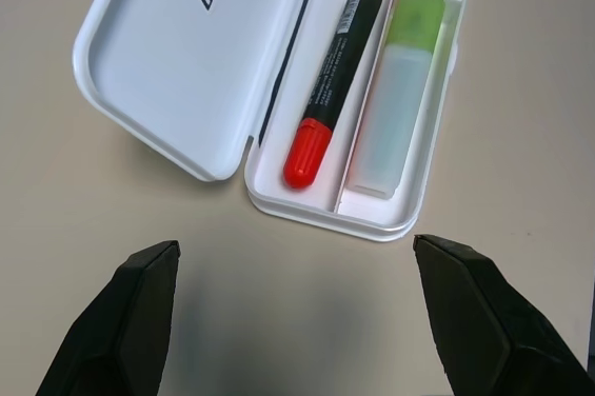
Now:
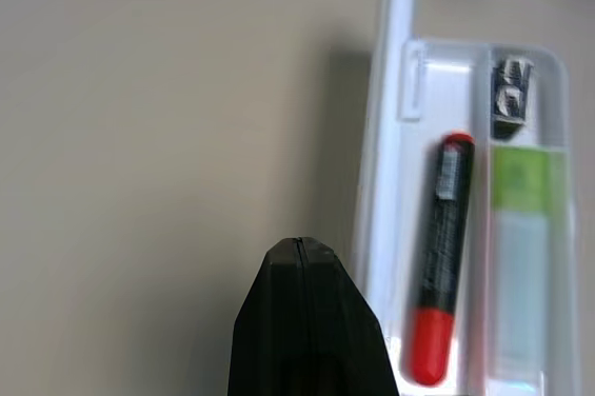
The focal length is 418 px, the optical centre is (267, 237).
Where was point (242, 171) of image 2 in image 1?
hidden
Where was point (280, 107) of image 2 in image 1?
out of view
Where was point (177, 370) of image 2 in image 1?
[90, 159]
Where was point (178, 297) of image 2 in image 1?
hidden
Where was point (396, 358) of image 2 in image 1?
[274, 161]
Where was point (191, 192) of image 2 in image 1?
hidden
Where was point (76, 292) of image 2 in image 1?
[18, 94]
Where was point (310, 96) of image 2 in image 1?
out of view
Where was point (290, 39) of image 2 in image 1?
out of view
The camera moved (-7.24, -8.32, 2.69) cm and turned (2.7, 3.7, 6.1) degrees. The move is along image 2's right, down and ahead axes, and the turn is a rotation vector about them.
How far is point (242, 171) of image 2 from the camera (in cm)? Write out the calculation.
In image 1: hidden, so can't triangulate
Depth by eye ≈ 22.4 cm
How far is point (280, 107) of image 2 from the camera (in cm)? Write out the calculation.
In image 1: out of view, so can't triangulate
Depth by eye ≈ 23.5 cm
